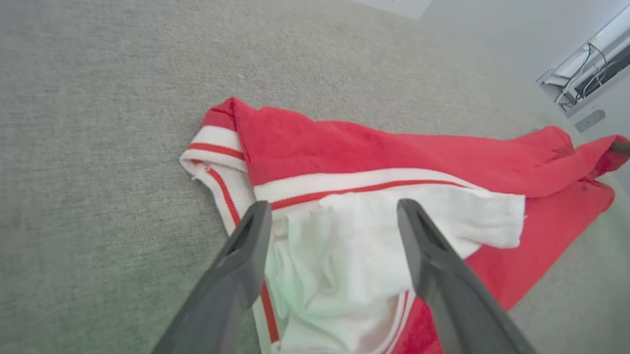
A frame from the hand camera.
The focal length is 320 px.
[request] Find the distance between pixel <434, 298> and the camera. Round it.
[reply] 7 centimeters.
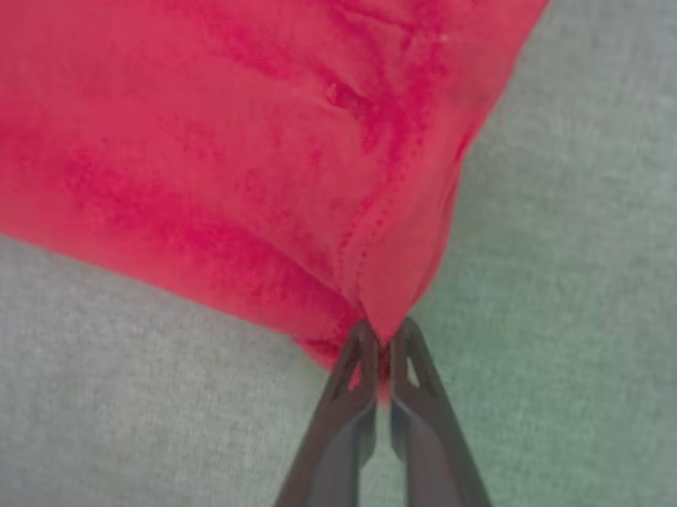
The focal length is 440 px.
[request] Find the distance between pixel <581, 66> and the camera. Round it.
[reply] 11 centimeters.
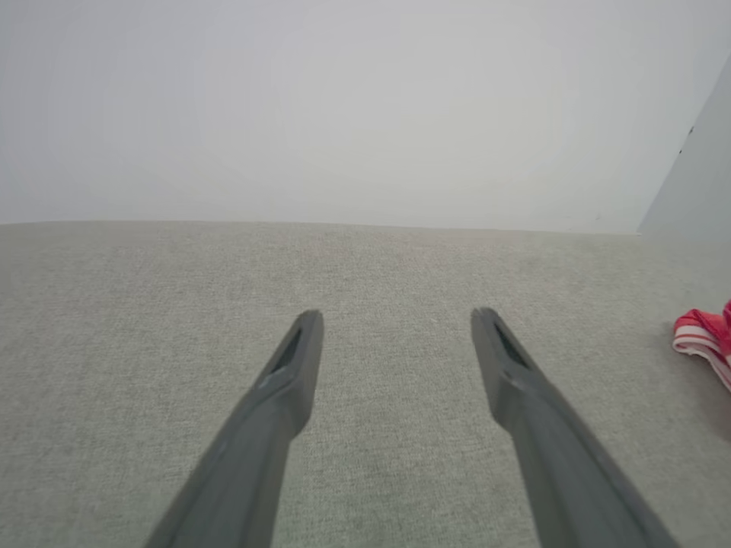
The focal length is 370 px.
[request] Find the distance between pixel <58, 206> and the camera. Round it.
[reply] 51 centimeters.
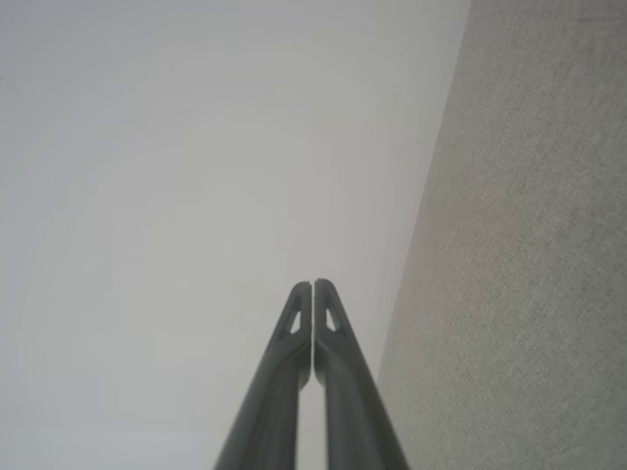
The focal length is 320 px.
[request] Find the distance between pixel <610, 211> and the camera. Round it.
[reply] 15 centimeters.
